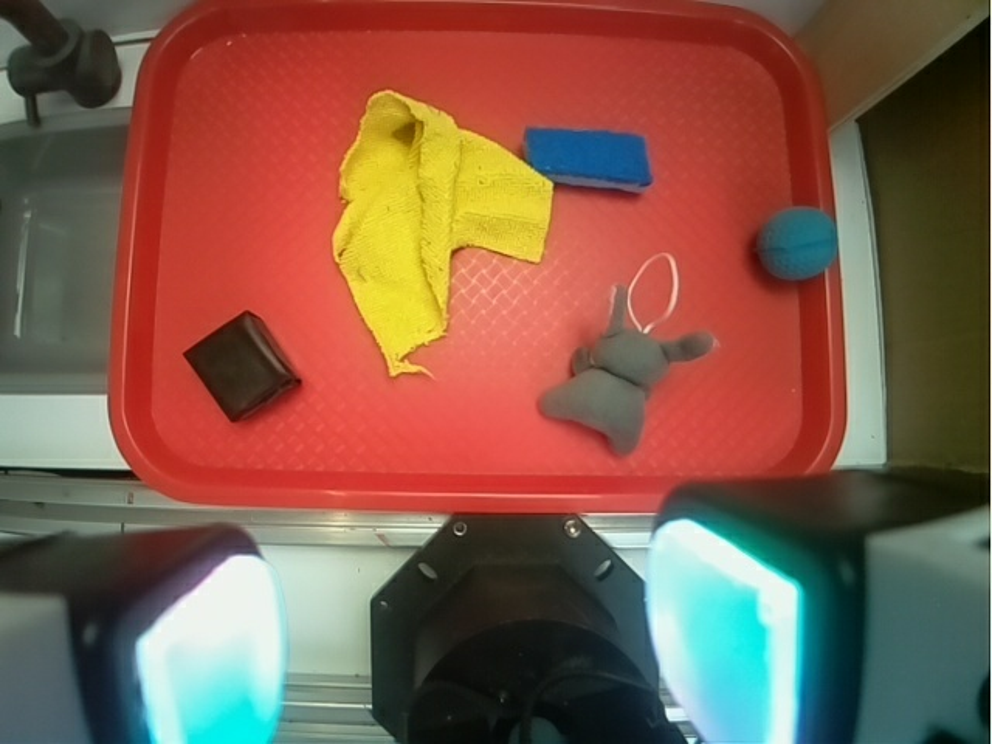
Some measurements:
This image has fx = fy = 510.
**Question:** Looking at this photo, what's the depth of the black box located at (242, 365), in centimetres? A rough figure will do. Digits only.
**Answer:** 27

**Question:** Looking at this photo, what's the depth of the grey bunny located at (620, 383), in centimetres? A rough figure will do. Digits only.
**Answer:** 26

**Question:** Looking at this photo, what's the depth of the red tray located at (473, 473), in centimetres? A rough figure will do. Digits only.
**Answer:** 29

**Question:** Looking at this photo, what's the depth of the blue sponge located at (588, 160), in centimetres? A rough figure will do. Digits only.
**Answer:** 28

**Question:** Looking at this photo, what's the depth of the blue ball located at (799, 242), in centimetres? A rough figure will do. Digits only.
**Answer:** 27

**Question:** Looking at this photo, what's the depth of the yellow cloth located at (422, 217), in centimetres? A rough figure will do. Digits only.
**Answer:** 28

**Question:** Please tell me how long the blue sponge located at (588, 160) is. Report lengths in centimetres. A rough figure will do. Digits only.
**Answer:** 7

